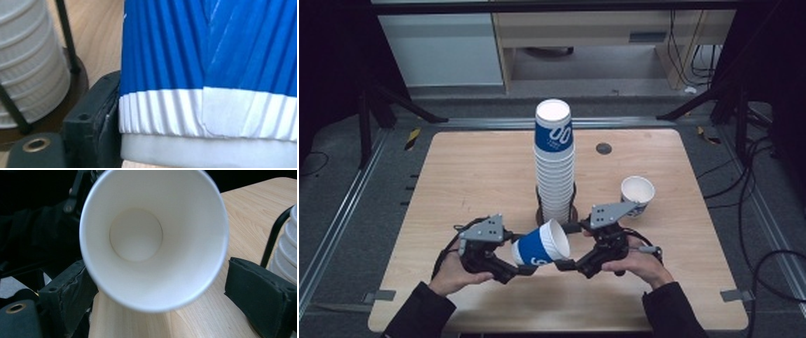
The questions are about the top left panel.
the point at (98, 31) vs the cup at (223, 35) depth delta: 25 cm.
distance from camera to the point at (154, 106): 6 cm.
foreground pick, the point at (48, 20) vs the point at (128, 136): The point at (128, 136).
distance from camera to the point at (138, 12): 7 cm.
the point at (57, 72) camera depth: 21 cm.
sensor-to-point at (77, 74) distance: 25 cm.
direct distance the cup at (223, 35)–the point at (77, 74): 21 cm.
